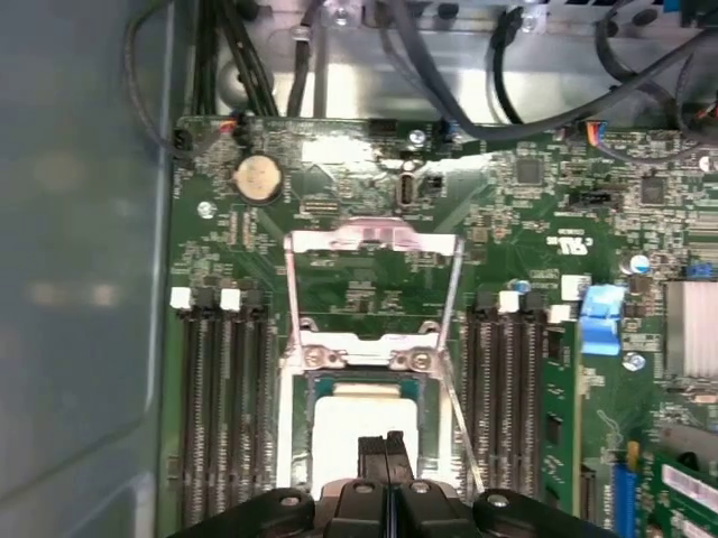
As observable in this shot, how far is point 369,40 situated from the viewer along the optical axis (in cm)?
22.0

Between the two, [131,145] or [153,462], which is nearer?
[131,145]

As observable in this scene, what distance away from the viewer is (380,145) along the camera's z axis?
204 mm

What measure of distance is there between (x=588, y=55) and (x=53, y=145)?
0.236 metres

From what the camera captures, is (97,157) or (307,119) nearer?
(97,157)

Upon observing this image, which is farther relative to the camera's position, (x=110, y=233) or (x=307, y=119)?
(x=307, y=119)

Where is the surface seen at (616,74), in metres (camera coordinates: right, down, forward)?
(0.115, -0.088, 0.195)

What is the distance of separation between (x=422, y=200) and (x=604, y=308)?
94 mm

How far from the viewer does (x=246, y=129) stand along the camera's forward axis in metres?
0.195

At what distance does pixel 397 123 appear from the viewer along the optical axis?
8.02 inches

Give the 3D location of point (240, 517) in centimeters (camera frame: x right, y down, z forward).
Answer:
(-2.4, 5.1, 9.2)

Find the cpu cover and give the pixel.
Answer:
[373, 235]

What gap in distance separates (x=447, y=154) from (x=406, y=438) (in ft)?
0.417

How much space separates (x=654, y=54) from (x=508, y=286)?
0.473 feet

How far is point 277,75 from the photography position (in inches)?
8.75

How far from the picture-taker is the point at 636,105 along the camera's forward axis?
217mm

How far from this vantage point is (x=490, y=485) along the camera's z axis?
0.635ft

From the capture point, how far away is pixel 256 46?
22.4 cm
